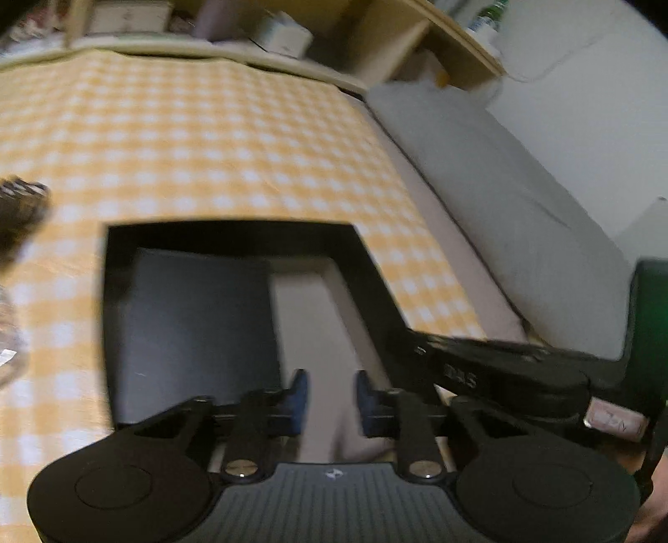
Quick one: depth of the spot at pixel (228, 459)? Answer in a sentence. From the viewpoint of this photo, the spot at pixel (228, 459) is 0.064 meters away.
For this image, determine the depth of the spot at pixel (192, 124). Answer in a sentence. Seen from the camera, the spot at pixel (192, 124) lies at a depth of 0.313 meters.
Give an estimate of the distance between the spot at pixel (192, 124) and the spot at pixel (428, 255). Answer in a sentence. The spot at pixel (192, 124) and the spot at pixel (428, 255) sit about 0.354 meters from each other.
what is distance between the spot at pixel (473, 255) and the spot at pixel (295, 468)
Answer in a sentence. The spot at pixel (295, 468) lies at a distance from the spot at pixel (473, 255) of about 0.517 meters.
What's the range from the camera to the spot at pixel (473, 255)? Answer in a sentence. The range from the camera to the spot at pixel (473, 255) is 0.497 meters.
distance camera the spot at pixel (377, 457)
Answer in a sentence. Relative to the camera, the spot at pixel (377, 457) sits at a depth of 0.220 meters.
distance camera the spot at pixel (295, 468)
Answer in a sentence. From where the picture was taken, the spot at pixel (295, 468) is about 0.062 meters away.
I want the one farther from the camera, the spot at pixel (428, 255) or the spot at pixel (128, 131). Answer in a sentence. Seen from the camera, of the spot at pixel (428, 255) and the spot at pixel (128, 131) the further one is the spot at pixel (428, 255).
